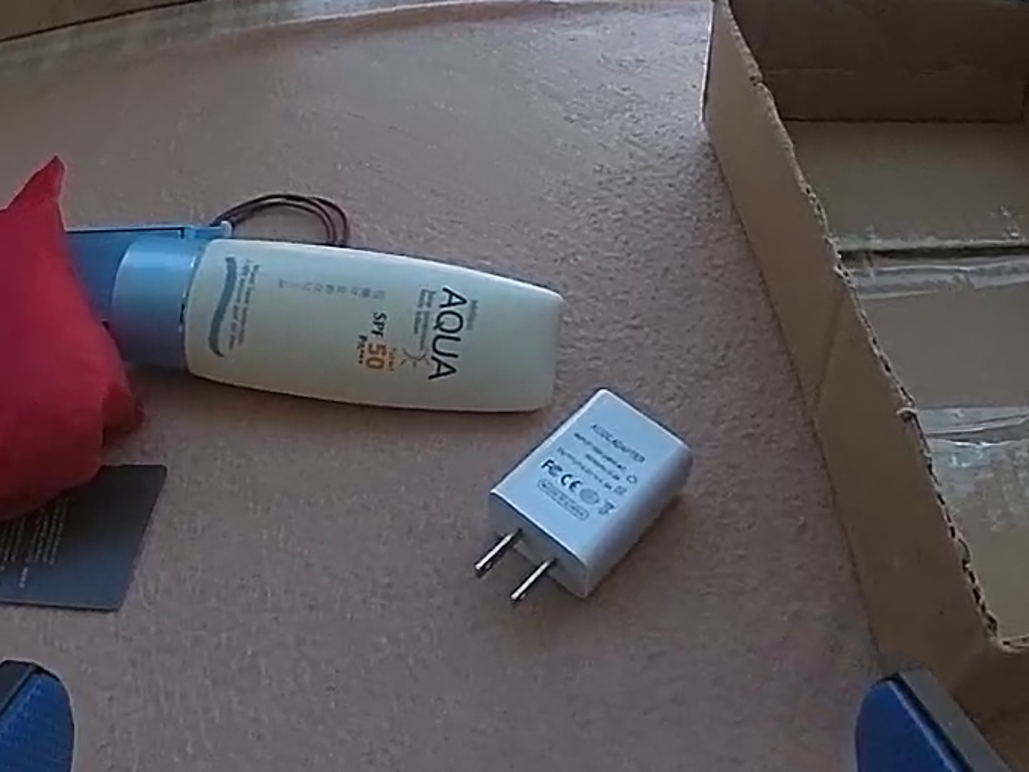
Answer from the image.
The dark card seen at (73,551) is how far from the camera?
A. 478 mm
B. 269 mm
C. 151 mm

B. 269 mm

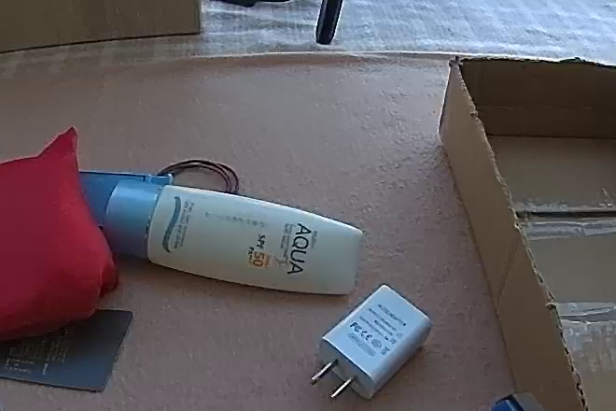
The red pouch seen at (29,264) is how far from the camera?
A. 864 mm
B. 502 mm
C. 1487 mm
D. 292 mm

D. 292 mm

